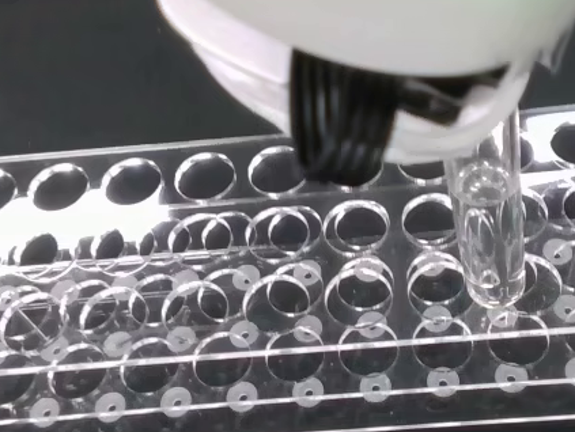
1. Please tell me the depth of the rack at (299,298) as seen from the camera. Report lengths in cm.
30.7 cm
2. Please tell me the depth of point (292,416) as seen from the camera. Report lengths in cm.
29.0 cm
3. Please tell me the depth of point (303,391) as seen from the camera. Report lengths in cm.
29.1 cm
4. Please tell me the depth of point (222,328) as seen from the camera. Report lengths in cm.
30.4 cm
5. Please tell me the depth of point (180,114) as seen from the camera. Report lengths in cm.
38.1 cm
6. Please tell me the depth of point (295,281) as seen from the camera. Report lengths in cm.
30.3 cm
